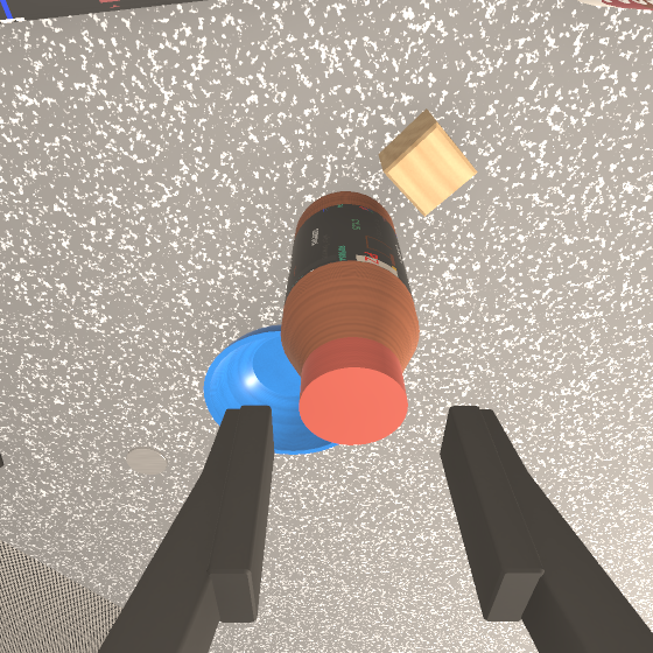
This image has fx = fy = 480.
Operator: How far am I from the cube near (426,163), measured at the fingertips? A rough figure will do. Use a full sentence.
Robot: The gap from the gripper tips to the cube near (426,163) is around 10 cm.
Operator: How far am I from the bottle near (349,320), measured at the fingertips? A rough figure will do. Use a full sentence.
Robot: The gap from the gripper tips to the bottle near (349,320) is around 3 cm.
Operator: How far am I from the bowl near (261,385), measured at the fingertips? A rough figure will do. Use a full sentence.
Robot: The gap from the gripper tips to the bowl near (261,385) is around 15 cm.
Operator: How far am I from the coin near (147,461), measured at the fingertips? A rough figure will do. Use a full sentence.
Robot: The gap from the gripper tips to the coin near (147,461) is around 23 cm.
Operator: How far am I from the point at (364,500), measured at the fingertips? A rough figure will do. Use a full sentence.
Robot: The gap from the gripper tips to the point at (364,500) is around 23 cm.
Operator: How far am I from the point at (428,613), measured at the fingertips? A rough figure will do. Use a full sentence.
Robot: The gap from the gripper tips to the point at (428,613) is around 40 cm.
